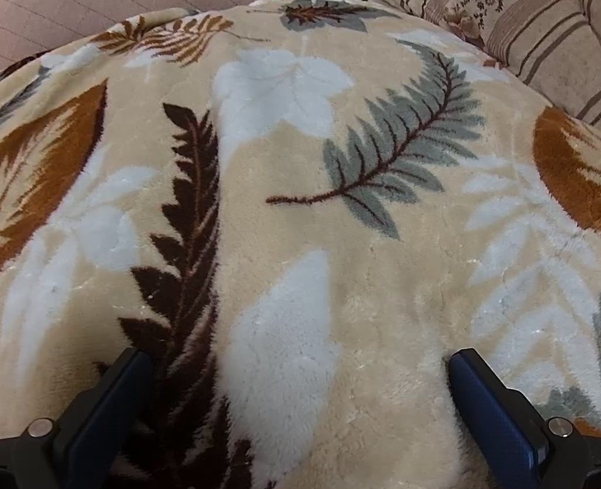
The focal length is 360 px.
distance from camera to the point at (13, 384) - 9.8 cm
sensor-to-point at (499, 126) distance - 20.6 cm
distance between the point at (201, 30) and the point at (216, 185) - 21.2 cm
